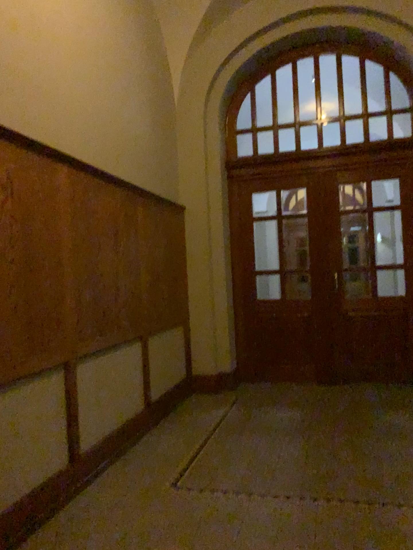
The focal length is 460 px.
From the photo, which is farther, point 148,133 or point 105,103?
point 148,133

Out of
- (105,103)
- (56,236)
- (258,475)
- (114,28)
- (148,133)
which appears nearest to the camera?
(56,236)

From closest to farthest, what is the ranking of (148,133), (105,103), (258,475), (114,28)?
(258,475) → (105,103) → (114,28) → (148,133)

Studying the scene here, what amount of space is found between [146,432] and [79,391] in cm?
120

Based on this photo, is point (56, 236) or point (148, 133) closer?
point (56, 236)

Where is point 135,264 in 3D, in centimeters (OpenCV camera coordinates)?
(-63, -4, 416)

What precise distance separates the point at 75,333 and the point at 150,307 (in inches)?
53.6

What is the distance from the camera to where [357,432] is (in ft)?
13.0

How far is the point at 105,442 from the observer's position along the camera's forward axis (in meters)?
3.52

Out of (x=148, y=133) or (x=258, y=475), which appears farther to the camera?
(x=148, y=133)

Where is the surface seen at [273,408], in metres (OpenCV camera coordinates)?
(0.70, 1.44, 4.76)

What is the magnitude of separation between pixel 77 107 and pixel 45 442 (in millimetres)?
2314

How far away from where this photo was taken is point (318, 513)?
266 cm

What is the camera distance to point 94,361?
3.43 metres

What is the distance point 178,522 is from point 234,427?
5.34ft

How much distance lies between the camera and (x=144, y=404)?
4254 millimetres

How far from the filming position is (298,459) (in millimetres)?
3428

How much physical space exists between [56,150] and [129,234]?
1.16 meters

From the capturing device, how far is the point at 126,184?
4.07 m

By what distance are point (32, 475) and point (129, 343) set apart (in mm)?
1465

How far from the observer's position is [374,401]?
4812 millimetres

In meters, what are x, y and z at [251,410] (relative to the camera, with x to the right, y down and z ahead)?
(0.47, 1.45, 4.72)

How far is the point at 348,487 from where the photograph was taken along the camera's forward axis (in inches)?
117
